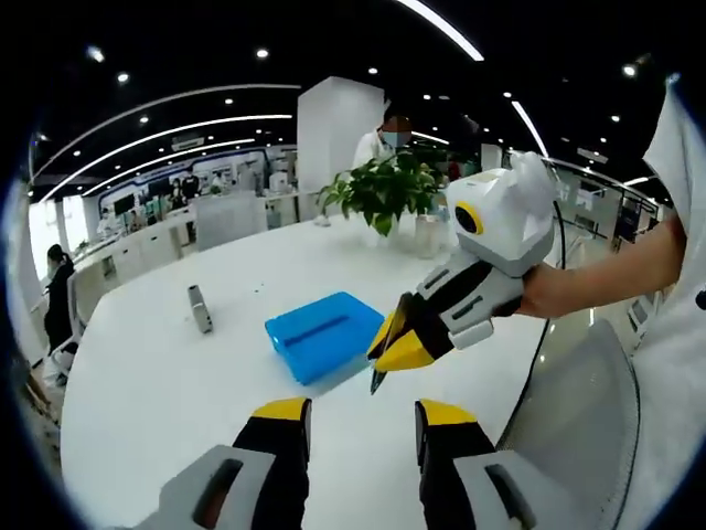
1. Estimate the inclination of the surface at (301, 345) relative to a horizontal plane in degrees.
3
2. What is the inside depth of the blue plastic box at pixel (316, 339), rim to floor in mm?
49
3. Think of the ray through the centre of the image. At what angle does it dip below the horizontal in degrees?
24
